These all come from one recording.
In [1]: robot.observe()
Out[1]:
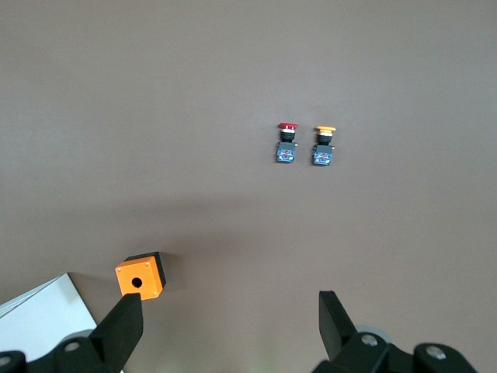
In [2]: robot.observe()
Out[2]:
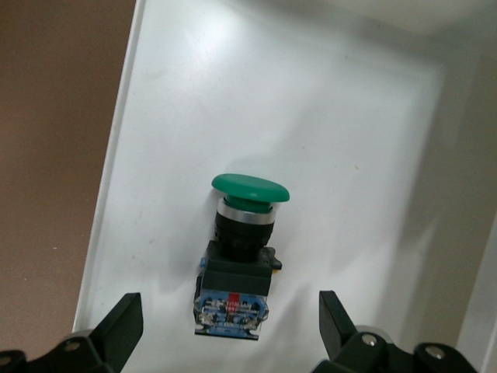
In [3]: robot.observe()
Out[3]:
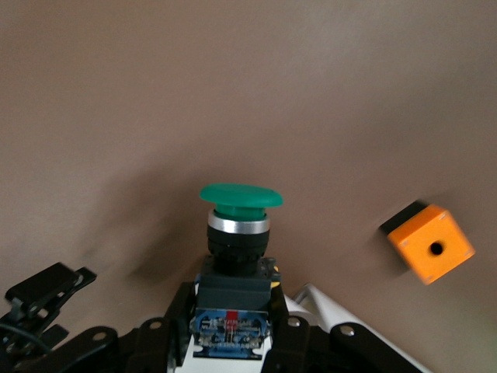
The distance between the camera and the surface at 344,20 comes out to 39 cm.
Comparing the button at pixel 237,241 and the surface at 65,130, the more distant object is the surface at 65,130.
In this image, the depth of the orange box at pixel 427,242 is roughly 39 cm.
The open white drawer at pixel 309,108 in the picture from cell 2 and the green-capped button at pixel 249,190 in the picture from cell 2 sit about 6 cm from each other.
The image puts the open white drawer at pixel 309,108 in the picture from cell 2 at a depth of 17 cm.
